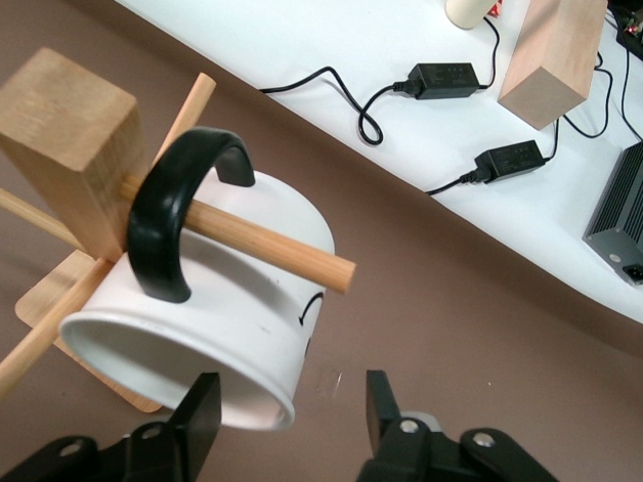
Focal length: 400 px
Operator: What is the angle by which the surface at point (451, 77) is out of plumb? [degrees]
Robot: 88
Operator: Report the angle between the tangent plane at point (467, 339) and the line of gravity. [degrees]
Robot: 90
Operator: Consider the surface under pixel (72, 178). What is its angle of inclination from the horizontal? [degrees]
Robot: 90
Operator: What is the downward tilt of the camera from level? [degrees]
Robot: 64
